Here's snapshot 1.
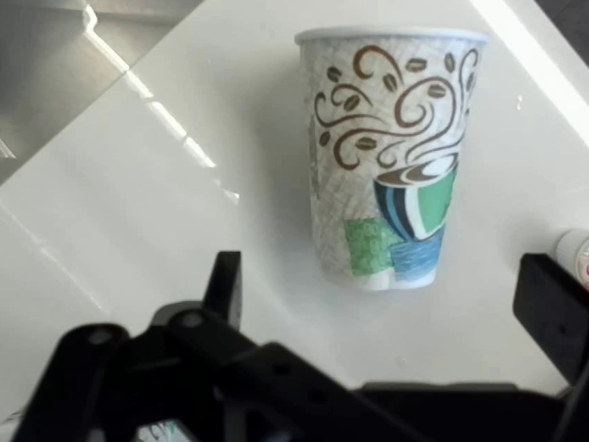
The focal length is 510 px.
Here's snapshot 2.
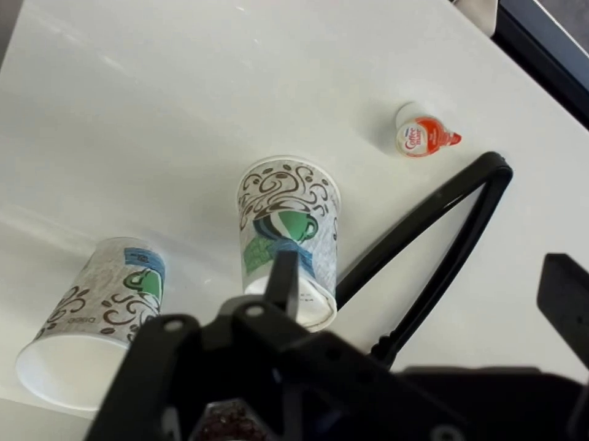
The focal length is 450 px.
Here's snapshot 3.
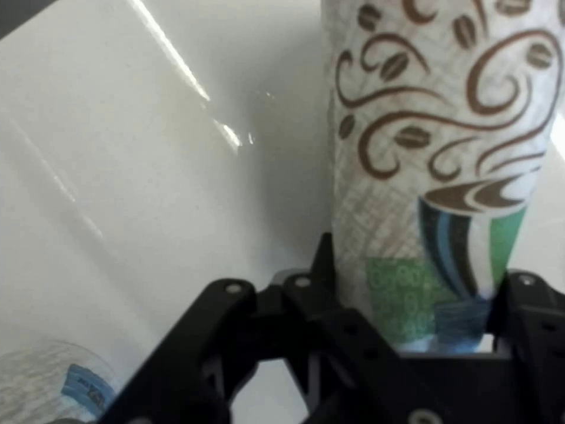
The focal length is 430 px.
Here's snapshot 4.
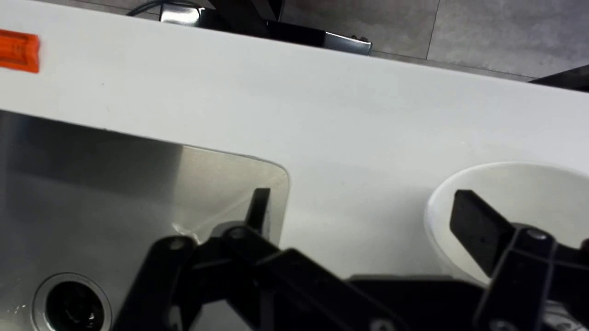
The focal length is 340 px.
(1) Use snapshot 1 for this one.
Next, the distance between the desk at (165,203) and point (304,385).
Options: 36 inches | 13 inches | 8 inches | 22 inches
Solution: 8 inches
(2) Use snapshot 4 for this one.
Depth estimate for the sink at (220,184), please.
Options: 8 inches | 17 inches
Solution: 17 inches
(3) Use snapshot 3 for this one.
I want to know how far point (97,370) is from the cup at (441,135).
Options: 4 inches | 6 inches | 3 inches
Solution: 6 inches
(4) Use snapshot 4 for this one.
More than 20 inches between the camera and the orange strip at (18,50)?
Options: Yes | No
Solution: No
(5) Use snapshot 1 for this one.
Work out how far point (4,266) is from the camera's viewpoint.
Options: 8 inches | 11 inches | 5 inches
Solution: 11 inches
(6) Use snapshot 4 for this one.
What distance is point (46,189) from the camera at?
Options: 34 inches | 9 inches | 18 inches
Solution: 18 inches
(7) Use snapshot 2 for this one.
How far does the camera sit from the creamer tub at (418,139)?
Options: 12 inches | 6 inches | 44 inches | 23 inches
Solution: 12 inches
